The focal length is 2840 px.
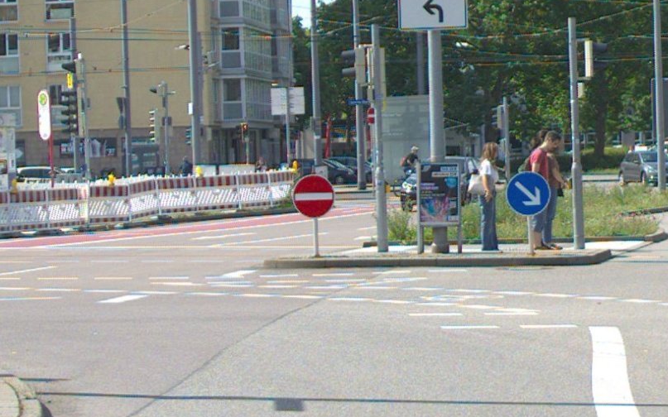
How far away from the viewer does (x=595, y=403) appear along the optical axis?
1760 centimetres

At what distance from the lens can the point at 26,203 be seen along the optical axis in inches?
2466

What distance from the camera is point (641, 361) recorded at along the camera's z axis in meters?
21.0

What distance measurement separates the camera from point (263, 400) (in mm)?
18122

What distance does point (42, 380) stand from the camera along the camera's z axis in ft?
61.4

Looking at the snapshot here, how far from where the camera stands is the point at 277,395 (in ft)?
60.0

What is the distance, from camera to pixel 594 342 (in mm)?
23041

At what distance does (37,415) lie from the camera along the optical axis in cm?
1579

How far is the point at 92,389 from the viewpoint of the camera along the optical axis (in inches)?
742
